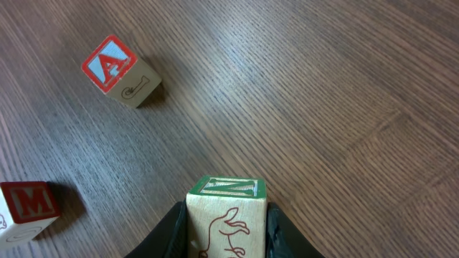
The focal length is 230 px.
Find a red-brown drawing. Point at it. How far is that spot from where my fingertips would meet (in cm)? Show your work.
Where the fingertips would meet: at (226, 213), depth ≈ 9.5 cm
Red-brown drawing: at (224, 228), depth ≈ 8.4 cm
Ahead = object depth - fingertip depth = 8.4 - 9.5 = -1.1 cm
Right of the fingertips ≈ -0.1 cm
Down from the fingertips ≈ 0.1 cm
Straight-line distance = √(ahead² + right² + down²) = √((-1.1)² + (-0.1)² + 0.1²) = 1.1 cm
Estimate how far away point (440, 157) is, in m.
0.12
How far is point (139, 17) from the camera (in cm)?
17.9
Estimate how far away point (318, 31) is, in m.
0.15
